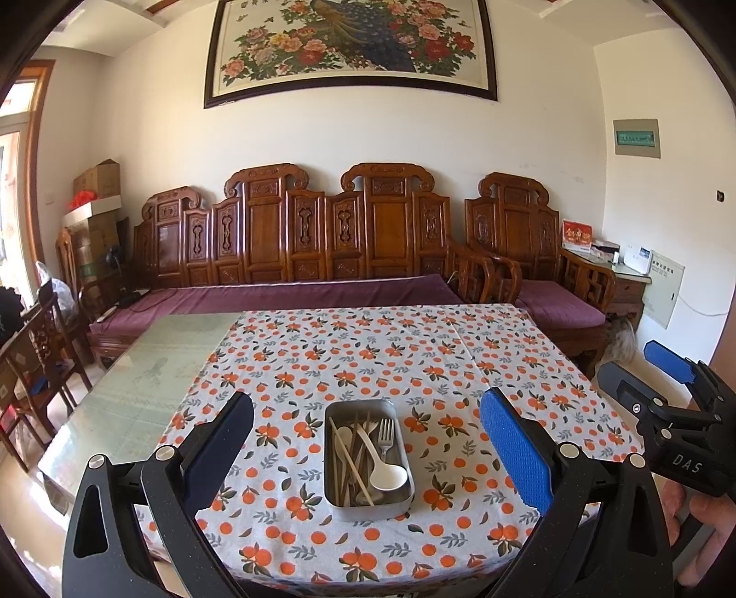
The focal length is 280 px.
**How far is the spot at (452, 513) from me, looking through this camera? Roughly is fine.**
Relative to the camera, the spot at (452, 513) sits at a depth of 13 in.

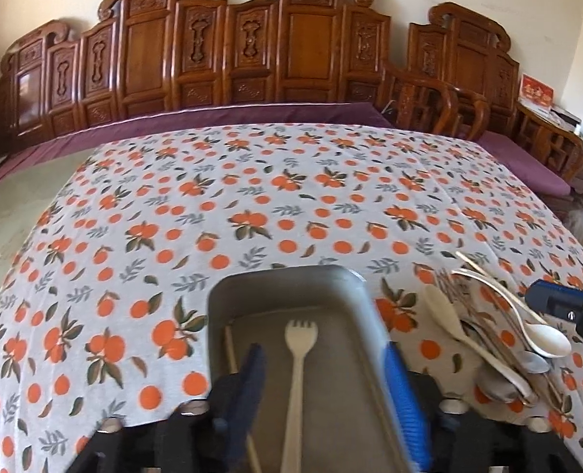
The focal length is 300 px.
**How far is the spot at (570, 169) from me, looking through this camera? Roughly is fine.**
Relative to the camera, the spot at (570, 169) sits at a depth of 36 in.

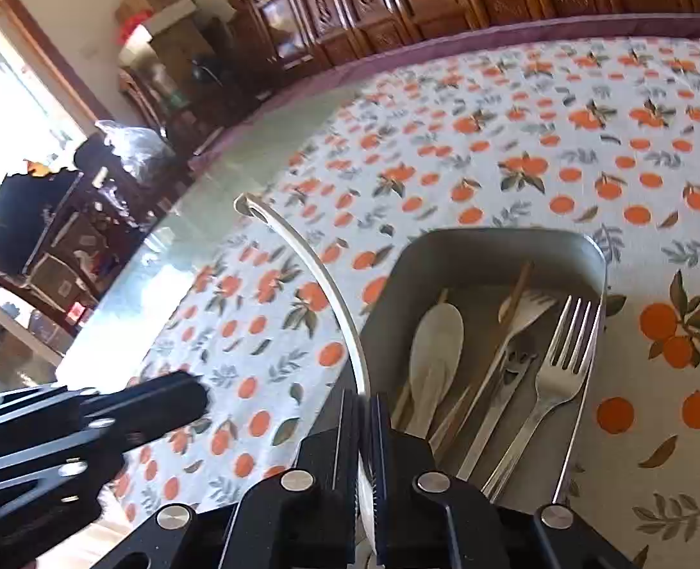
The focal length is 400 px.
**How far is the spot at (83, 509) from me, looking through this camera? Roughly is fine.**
Relative to the camera, the spot at (83, 509) sits at a depth of 3 in.

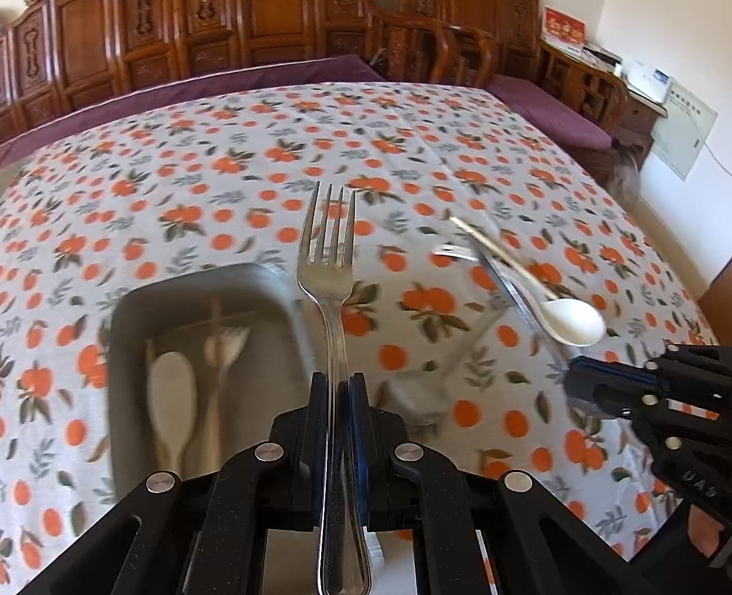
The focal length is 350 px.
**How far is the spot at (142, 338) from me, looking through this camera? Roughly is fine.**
Relative to the camera, the spot at (142, 338) sits at a depth of 9 in.

